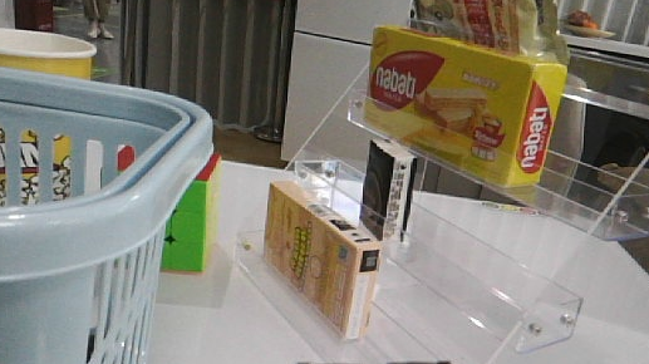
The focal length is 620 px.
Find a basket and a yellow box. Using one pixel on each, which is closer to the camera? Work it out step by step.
Basket: pixel (60, 273), depth ≈ 20.1 cm
Yellow box: pixel (473, 106), depth ≈ 47.4 cm
Depths: 20.1 < 47.4
Closer to the camera: basket
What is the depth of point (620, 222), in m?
0.40
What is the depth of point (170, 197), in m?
0.26
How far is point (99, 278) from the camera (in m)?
0.27
